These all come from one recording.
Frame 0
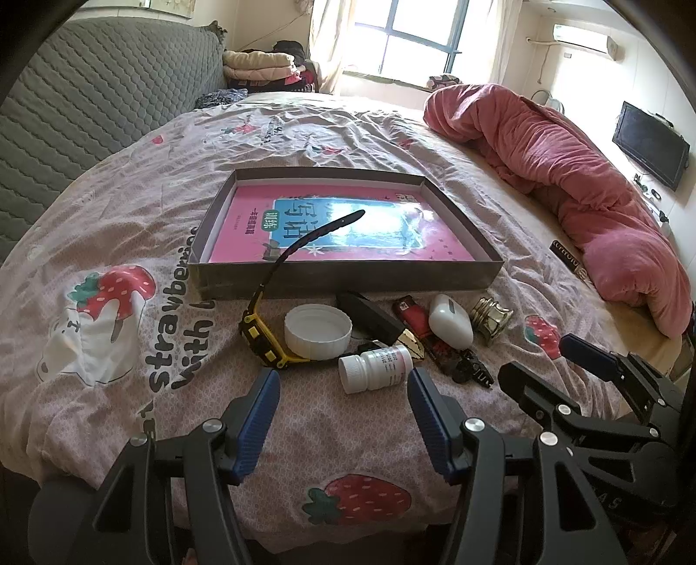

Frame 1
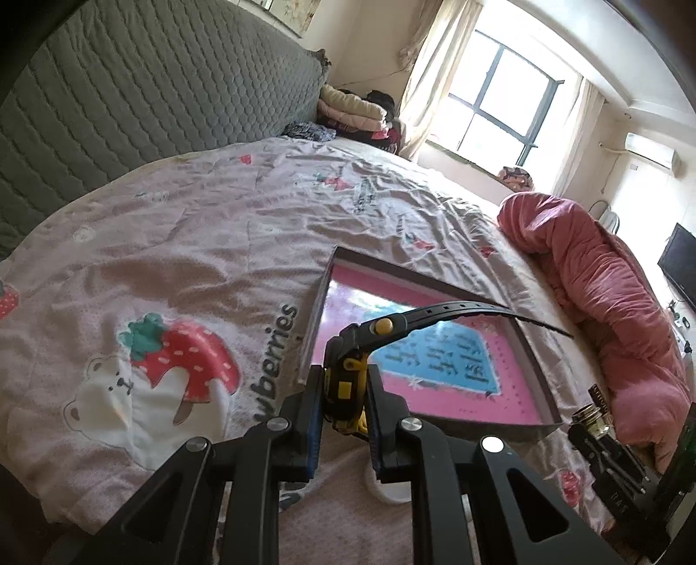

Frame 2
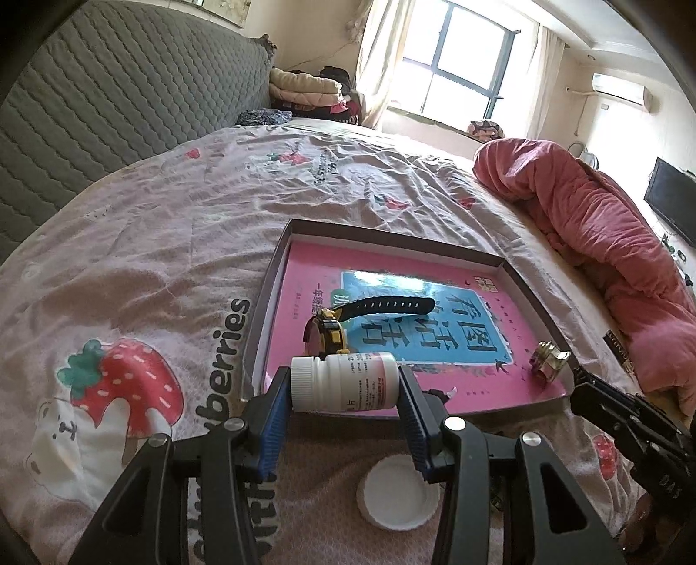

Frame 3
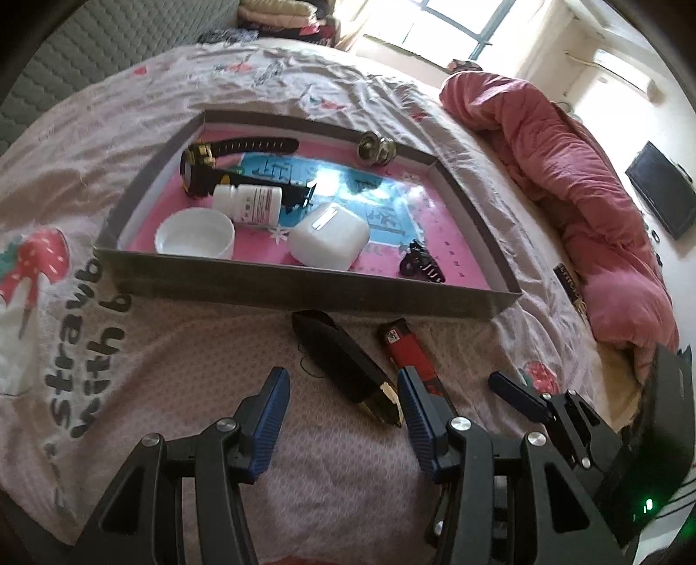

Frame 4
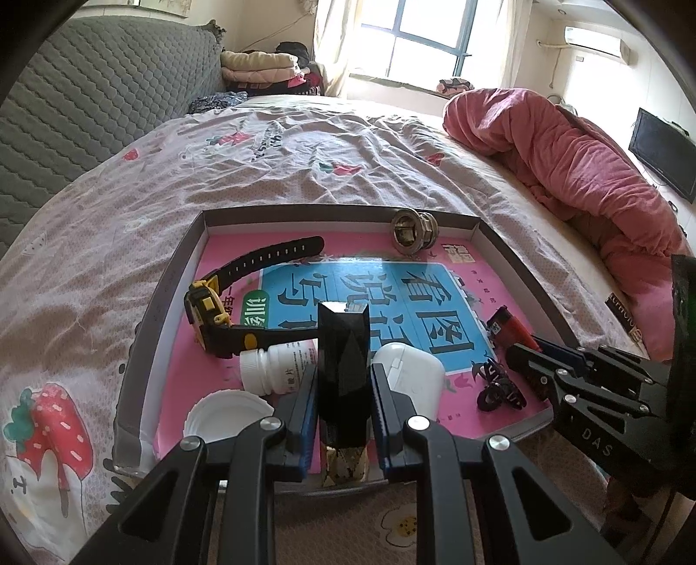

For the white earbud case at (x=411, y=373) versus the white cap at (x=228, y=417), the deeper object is the white earbud case.
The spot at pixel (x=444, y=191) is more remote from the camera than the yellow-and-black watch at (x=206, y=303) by 26.3 centimetres.
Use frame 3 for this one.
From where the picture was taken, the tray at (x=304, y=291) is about 14.5 centimetres away.
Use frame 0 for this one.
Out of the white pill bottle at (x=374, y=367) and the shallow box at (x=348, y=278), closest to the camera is the white pill bottle.
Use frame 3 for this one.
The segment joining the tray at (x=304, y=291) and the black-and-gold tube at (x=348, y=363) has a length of 4.5 centimetres.
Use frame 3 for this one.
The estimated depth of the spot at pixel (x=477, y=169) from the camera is 38.3 centimetres.
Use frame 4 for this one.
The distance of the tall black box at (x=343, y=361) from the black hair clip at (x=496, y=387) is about 10.7 centimetres.
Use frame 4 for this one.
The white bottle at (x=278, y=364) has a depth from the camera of 12.7 centimetres.
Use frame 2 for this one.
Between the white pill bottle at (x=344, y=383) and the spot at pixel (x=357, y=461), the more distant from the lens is the spot at pixel (x=357, y=461).
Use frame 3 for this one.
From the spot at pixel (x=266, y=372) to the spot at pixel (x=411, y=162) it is 31.0 centimetres.
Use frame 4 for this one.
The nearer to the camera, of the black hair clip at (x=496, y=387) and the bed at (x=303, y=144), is the black hair clip.
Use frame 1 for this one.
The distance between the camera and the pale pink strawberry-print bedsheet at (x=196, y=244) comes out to 28.7 centimetres.
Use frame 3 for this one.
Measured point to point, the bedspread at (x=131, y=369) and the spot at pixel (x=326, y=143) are 29.6 centimetres apart.
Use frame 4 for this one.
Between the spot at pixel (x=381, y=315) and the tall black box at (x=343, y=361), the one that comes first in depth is the tall black box at (x=343, y=361).
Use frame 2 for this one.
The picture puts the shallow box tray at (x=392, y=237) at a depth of 31.3 centimetres.
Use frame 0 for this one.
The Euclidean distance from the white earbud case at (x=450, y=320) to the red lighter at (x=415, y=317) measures 3.5 centimetres.
